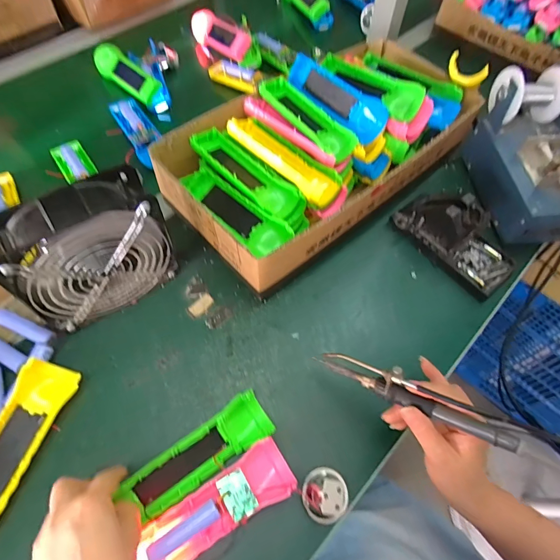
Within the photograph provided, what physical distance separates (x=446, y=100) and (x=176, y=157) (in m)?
0.374

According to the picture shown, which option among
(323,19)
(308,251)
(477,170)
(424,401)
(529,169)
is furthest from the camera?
(323,19)

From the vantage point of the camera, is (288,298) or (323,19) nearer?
(288,298)

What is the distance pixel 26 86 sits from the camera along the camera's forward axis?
78.4 cm

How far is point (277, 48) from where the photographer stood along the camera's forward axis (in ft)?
2.195

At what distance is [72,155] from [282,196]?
0.325 m

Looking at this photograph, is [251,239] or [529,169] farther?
[529,169]

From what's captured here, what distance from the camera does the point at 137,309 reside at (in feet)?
1.450

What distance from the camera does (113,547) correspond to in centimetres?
26.3

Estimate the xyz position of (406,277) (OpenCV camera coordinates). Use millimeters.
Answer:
(163, -4, 479)

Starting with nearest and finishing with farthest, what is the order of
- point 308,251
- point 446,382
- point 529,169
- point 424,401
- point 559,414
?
point 424,401
point 446,382
point 308,251
point 529,169
point 559,414

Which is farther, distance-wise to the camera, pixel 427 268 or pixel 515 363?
pixel 515 363

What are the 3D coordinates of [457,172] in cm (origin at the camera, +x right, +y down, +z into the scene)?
(27.5, -16.7, 57.4)

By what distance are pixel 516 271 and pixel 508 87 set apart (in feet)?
0.778

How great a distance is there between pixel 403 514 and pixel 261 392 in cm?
19.4

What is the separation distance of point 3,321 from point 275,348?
30.4cm

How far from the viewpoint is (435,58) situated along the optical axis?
76.4 centimetres

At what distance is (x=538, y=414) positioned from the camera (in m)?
1.000

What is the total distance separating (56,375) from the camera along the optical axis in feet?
1.257

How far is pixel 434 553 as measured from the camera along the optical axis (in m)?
0.343

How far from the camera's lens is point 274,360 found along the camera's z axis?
42.2cm

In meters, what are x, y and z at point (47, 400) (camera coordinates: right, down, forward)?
(-0.236, 0.122, 0.375)

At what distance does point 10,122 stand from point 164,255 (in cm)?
66.3
